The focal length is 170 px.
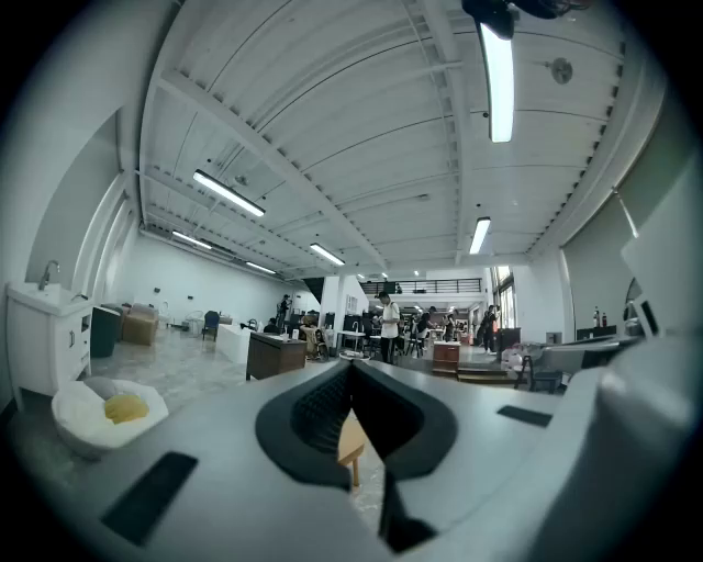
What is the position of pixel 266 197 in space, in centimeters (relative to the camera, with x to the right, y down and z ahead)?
(-135.6, -134.4, 237.5)

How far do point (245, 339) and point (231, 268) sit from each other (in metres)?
2.895

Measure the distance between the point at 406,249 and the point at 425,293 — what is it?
6.946 feet

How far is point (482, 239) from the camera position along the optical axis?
2.245 meters

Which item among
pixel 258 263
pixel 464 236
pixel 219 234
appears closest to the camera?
pixel 464 236

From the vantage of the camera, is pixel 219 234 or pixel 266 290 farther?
pixel 266 290

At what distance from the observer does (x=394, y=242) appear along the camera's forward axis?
3483 millimetres

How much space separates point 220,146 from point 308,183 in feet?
4.127

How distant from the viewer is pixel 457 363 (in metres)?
3.028

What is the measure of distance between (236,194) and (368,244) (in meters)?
2.626

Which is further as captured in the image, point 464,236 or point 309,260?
point 309,260

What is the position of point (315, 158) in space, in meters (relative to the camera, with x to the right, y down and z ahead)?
(-0.397, -1.429, 1.683)

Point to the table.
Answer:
[352,442]

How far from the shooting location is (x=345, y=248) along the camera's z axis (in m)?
4.071

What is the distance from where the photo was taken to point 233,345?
9.184 feet

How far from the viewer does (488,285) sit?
4.463 m

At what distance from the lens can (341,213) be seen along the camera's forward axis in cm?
265.7

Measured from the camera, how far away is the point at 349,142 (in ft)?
4.762
